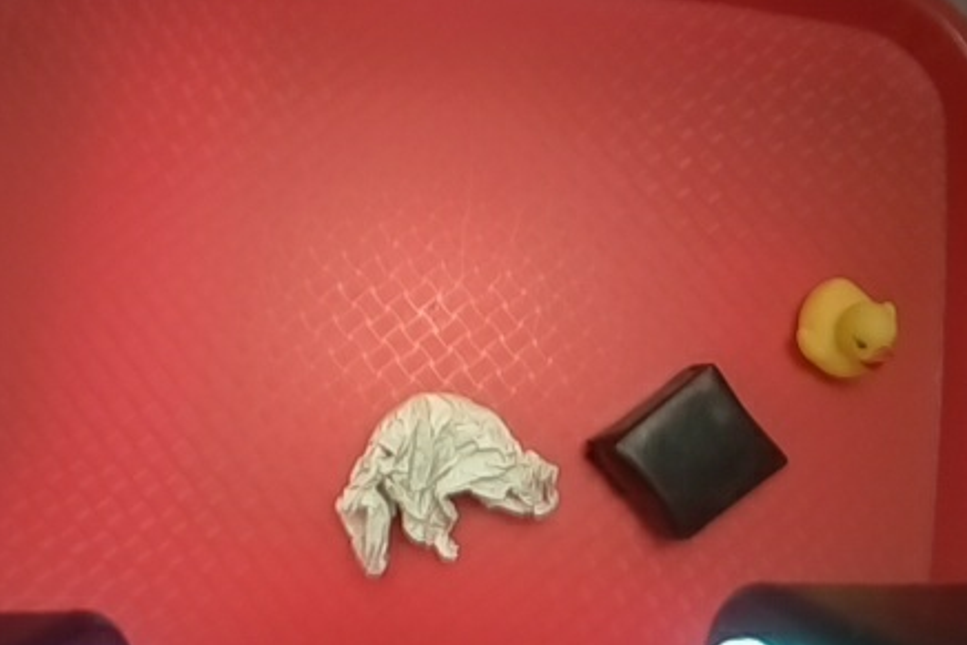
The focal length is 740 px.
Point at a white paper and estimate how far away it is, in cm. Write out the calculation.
Pixel: (440, 477)
Edge pixels: (342, 521), (514, 439)
Size in the image = √((514 − 342)² + (521 − 439)²) = 191 px
Actual size ≈ 7.3 cm
Distance from the camera = focal length × actual size / size in the image = 740 × 7.3 / 191 = 28.3 cm
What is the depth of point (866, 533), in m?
0.286
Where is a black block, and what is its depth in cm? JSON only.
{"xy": [686, 448], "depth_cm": 26.3}
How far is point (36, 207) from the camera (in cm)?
29.9
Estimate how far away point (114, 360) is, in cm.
29.3
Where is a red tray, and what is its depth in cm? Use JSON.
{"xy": [391, 118], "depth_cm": 30.4}
